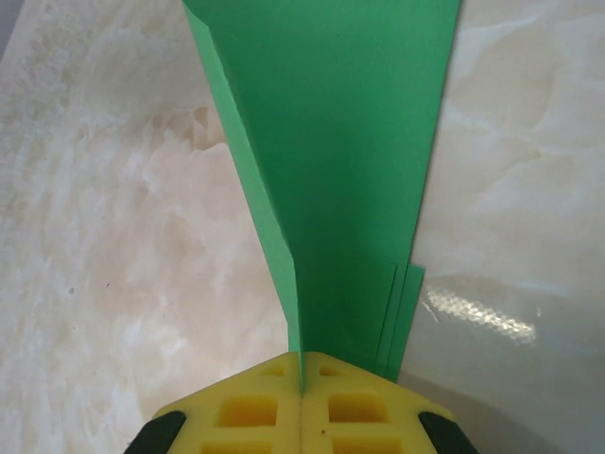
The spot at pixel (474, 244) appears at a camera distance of 8.6 cm.
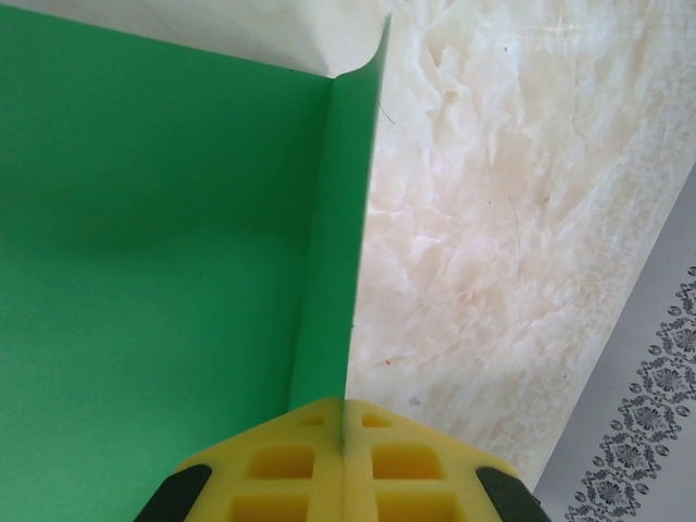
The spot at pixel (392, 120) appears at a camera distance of 16.1 cm.
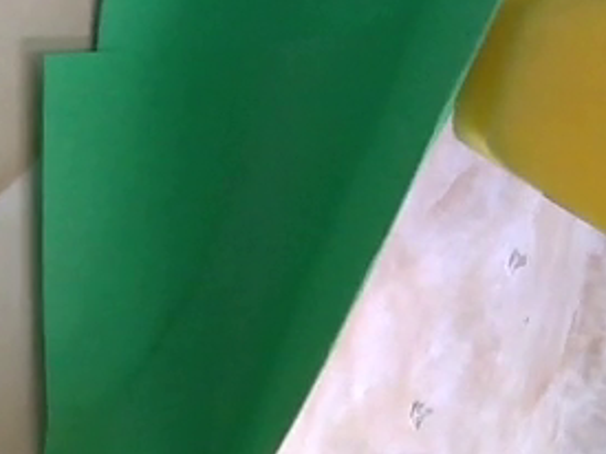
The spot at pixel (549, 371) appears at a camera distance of 26.7 cm.
